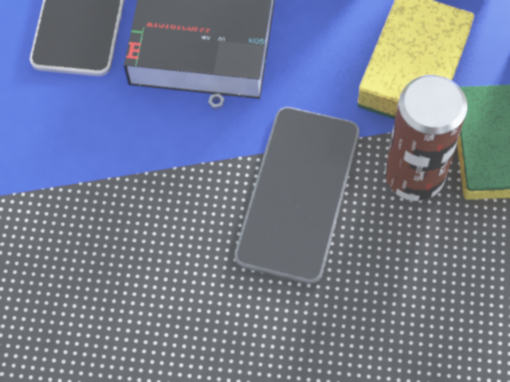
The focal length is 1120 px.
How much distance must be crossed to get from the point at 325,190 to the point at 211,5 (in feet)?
0.669

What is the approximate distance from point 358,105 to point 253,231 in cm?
15.7

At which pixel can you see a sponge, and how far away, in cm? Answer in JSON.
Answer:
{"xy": [413, 51], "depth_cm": 100.5}

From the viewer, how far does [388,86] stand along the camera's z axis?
0.991 m

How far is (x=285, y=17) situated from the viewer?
1.065 m

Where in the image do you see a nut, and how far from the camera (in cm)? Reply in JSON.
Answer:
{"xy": [216, 98], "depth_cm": 102.6}

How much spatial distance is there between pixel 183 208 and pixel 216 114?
9.7 cm

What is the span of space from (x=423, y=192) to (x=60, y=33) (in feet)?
1.216

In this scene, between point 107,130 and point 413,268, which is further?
point 107,130

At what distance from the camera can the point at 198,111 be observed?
3.360ft

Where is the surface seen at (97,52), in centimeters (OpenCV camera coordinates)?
(-14.6, -12.9, 104.3)

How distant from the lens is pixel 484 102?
3.263 ft

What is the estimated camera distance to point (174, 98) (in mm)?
1030

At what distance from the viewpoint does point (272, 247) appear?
95.8cm

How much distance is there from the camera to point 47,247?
97.1 centimetres

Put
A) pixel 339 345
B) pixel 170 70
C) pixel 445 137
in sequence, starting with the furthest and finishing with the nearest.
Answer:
1. pixel 170 70
2. pixel 339 345
3. pixel 445 137

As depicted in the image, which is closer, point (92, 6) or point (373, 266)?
point (373, 266)

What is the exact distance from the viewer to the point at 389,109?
1003 mm

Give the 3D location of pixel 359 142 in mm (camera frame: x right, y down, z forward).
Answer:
(94, -44, 1008)
